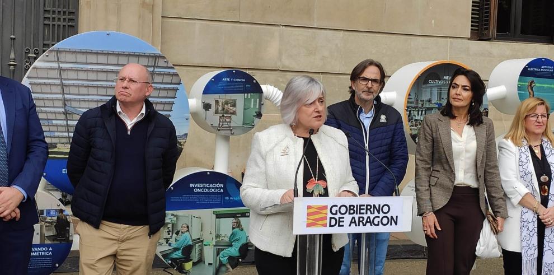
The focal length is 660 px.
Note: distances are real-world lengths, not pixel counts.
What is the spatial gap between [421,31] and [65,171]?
5.23 m

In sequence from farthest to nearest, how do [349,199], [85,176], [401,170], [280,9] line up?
[280,9] > [401,170] > [85,176] > [349,199]

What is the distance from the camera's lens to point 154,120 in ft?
13.0

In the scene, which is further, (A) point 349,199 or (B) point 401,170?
(B) point 401,170

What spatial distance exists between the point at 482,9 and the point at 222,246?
5528 millimetres

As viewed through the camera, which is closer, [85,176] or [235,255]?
[85,176]

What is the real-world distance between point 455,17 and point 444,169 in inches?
185

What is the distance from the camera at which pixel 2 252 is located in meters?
3.58

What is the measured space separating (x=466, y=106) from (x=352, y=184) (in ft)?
4.01

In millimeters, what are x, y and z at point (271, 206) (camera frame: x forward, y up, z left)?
(3303, -349, 27)

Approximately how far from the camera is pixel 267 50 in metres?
7.72

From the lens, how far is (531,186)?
459 cm

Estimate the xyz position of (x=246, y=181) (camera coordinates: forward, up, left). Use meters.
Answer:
(3.52, -0.24, 0.16)

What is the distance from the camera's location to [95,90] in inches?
186

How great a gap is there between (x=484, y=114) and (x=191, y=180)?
2.48 m

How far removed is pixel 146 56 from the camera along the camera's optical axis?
4836 mm

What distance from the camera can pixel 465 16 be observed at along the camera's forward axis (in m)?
8.53

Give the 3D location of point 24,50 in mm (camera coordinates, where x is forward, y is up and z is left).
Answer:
(6973, 927, 2684)

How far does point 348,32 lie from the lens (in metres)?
8.08

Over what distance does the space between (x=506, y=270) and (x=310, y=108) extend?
7.51 feet

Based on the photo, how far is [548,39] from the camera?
9180 mm

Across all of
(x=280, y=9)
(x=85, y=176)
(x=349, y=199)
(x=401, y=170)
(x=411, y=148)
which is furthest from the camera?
(x=280, y=9)

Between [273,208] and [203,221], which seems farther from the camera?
[203,221]
